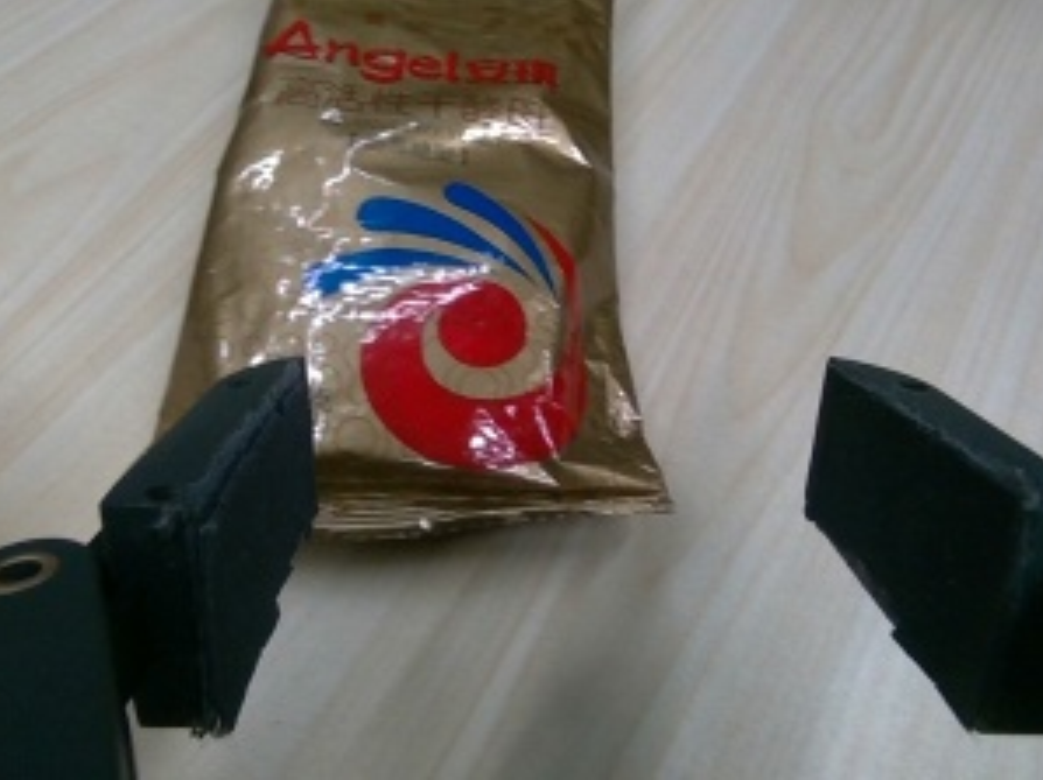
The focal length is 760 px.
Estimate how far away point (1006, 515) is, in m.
0.067
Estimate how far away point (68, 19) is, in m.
0.235
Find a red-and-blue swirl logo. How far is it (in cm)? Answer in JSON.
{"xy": [474, 431], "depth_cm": 13.4}
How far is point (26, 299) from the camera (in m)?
0.177
